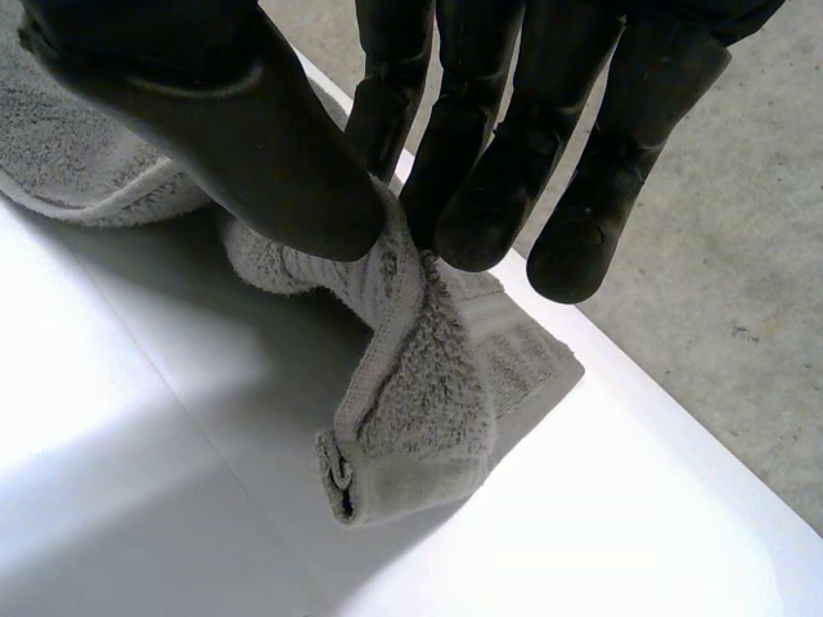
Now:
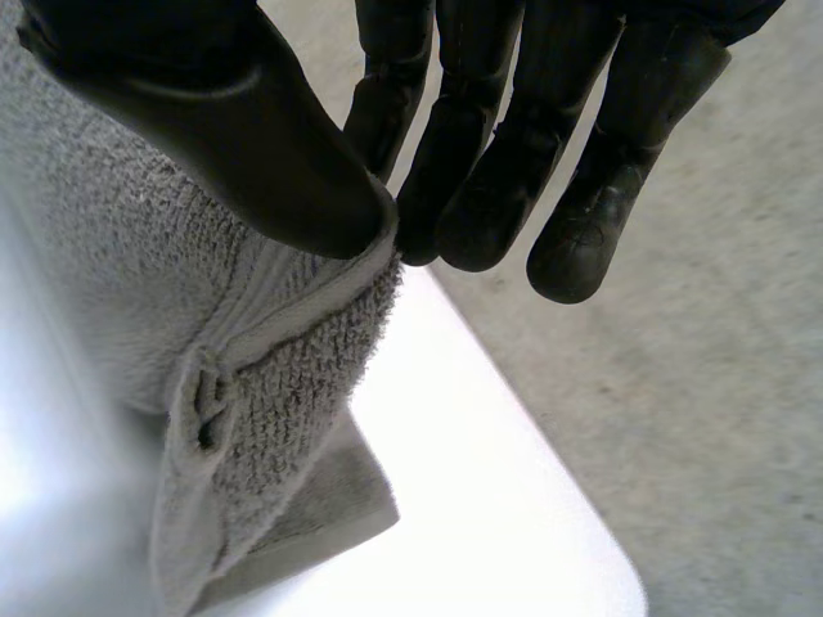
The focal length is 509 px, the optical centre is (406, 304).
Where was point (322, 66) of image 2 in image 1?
[337, 38]
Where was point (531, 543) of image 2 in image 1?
[718, 520]
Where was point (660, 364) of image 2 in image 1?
[806, 286]
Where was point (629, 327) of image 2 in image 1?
[758, 250]
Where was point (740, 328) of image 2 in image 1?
out of view
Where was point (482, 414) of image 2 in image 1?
[610, 379]
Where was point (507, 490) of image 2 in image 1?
[668, 461]
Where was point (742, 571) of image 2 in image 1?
out of view
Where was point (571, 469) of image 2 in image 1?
[713, 430]
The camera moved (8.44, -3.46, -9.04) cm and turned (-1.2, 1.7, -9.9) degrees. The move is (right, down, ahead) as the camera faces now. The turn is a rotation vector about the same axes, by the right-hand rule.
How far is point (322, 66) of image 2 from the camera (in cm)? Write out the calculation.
Match in image 1: (337, 38)
Lens distortion: small
Corrected for the turn = (337, 38) rotated by (1.2, -1.7, 9.9) degrees = (369, 14)
Shift in y = 14 - 66 = -52 px
Pixels from centre = 14 - 304 = -290 px
Depth = (focal length · move down - pixels from centre · move ahead) / shift = (509 · (-3.46) - (-290) · (-9.04)) / (-52) = (-1761.14 - 2621.6) / (-52) = -4382.74 / (-52) = 84.3 cm
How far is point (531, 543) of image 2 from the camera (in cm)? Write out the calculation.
Match in image 1: (718, 520)
Lens distortion: small
Corrected for the turn = (718, 520) rotated by (1.2, -1.7, 9.9) degrees = (655, 552)
Shift in x = 655 - 531 = 124 px
Pixels from centre = 655 - 406 = 249 px
Depth = (focal length · move right - pixels from centre · move ahead) / shift = (509 · 8.44 - 249 · (-9.04)) / 124 = (4295.96 - (-2250.96)) / 124 = 6546.92 / 124 = 52.8 cm
